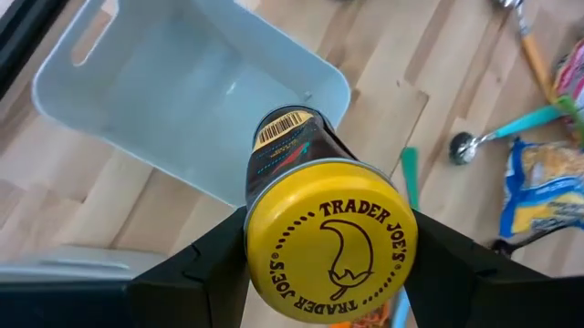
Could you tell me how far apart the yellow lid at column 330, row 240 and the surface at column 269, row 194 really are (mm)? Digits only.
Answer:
20
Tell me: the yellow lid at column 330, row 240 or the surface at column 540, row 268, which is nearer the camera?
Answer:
yellow lid at column 330, row 240
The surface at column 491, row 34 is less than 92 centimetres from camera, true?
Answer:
yes
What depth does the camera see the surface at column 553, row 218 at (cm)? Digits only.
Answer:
33.6
